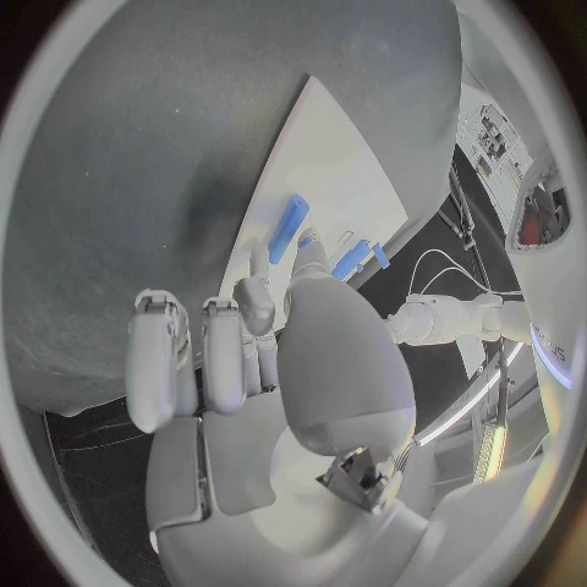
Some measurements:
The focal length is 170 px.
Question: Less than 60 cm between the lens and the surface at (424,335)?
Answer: yes

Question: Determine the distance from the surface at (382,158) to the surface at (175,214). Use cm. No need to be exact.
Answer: 17 cm

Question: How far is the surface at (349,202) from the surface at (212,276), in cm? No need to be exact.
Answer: 14 cm

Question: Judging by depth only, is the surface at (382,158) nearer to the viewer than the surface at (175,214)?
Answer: no

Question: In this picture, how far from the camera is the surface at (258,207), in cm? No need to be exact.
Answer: 10 cm

